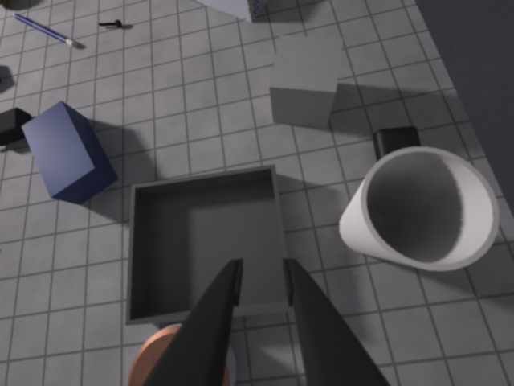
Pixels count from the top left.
the bolt at pixel x=116, y=23 depth from viewpoint = 33.9 cm
the block at pixel x=68, y=154 depth from viewpoint = 25.5 cm
the tray at pixel x=202, y=240 depth from viewpoint = 24.7 cm
the plug at pixel x=394, y=140 depth from viewpoint = 23.2 cm
the charger at pixel x=13, y=125 depth from viewpoint = 29.6 cm
the surface at x=293, y=154 depth from viewpoint = 26.2 cm
camera range to the pen at pixel x=46, y=30 = 35.4 cm
the cup at pixel x=423, y=210 → the charger at pixel x=13, y=125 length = 45.0 cm
